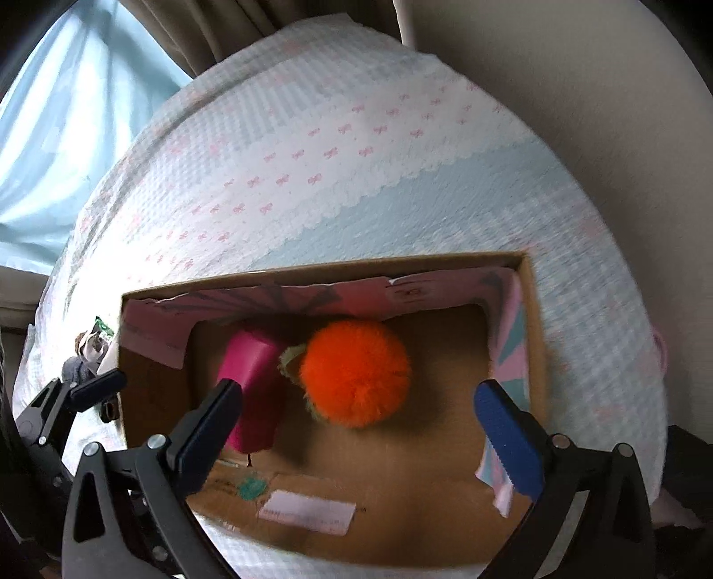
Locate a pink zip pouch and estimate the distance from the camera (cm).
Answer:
(254,379), 18.8 cm

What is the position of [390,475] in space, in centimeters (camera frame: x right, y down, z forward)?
(2.8, 13.9, 19.0)

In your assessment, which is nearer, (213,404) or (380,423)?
(213,404)

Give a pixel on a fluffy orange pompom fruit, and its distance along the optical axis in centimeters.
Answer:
[357, 374], 15.9 centimeters

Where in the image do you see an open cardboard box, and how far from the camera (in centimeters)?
[147,401], 19.6 centimeters

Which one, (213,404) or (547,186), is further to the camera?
(547,186)

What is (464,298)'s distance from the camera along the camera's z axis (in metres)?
0.171

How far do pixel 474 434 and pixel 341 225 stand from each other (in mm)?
215

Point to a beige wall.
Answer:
(579, 89)

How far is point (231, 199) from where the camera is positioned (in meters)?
0.297

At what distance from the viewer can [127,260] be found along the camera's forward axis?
35.3cm

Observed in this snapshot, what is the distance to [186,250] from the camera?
0.305m

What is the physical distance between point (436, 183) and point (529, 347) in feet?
0.620

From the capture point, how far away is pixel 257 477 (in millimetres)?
190

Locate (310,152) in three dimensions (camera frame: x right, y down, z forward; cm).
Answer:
(-5.2, -17.4, 27.9)

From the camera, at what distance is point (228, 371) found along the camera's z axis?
0.203 metres

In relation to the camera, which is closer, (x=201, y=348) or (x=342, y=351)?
(x=342, y=351)

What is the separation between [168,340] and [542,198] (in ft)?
1.316

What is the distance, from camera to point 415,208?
23.8 centimetres

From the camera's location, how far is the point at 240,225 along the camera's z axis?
11.19 inches

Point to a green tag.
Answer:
(103,327)

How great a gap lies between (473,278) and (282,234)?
7.74 inches
